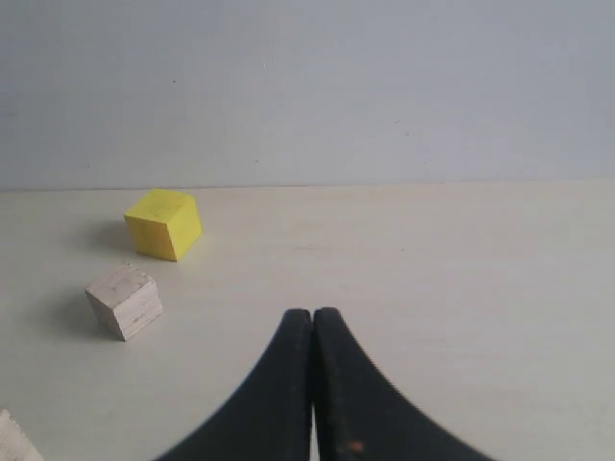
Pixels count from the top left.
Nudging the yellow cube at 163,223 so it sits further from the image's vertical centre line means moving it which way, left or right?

Left.

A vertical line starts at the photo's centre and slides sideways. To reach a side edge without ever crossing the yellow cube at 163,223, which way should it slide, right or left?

Right.

